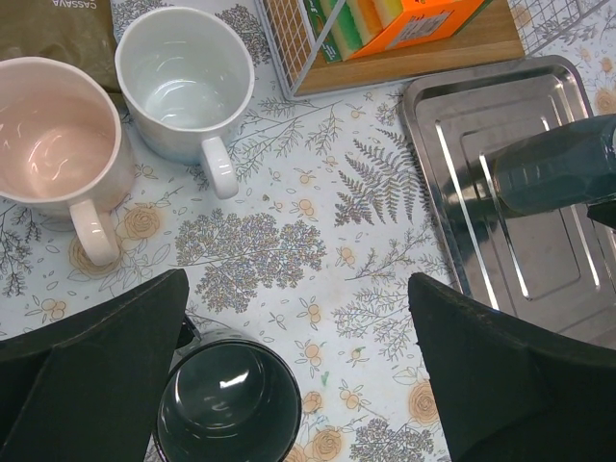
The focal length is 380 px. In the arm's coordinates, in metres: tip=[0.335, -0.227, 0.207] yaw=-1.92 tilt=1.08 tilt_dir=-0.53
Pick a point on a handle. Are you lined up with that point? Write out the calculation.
Handle: at (217, 166)
Where the gripper would land if lowered vertically: (233, 290)
Gap right in the picture ≈ -0.025 m
Gap up in the picture ≈ 0.080 m
Picture right, in the arm's axes = (cos(yaw), sin(yaw)) = (cos(-1.92), sin(-1.92)) = (-0.342, -0.940)
Picture up, in the arm's axes = (-sin(yaw), cos(yaw)) = (0.940, -0.342)
Move = gap right * picture right + gap up * picture up = -0.025 * (-0.342, -0.940) + 0.080 * (0.940, -0.342) = (0.084, -0.004) m
Target = tip + move = (0.335, -0.227) + (0.084, -0.004) = (0.419, -0.231) m
Distance to move = sqrt(0.084^2 + (-0.004)^2) = 0.084 m
Lined up (within 0.02 m)? 0.084 >= 0.02, so no
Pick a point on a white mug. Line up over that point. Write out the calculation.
White mug: at (185, 67)
Where the gripper would land if lowered vertically: (233, 290)
Gap right in the picture ≈ -0.049 m
Gap up in the picture ≈ 0.179 m
Picture right, in the arm's axes = (cos(yaw), sin(yaw)) = (cos(-1.92), sin(-1.92)) = (-0.342, -0.940)
Picture up, in the arm's axes = (-sin(yaw), cos(yaw)) = (0.940, -0.342)
Move = gap right * picture right + gap up * picture up = -0.049 * (-0.342, -0.940) + 0.179 * (0.940, -0.342) = (0.185, -0.015) m
Target = tip + move = (0.335, -0.227) + (0.185, -0.015) = (0.520, -0.242) m
Distance to move = sqrt(0.185^2 + (-0.015)^2) = 0.186 m
Lined up before moving (within 0.02 m)? 0.186 >= 0.02, so no
